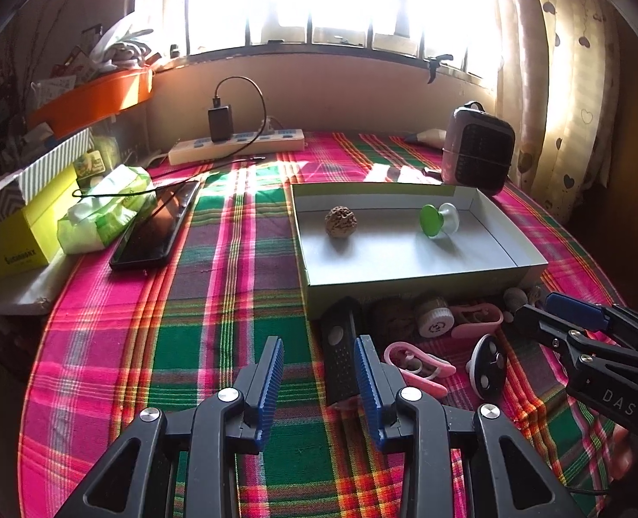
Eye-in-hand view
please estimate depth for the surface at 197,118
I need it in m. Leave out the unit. 0.511
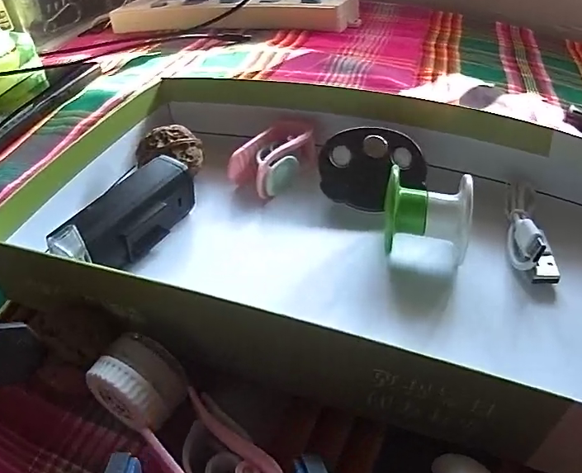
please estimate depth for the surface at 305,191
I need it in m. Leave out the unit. 0.229
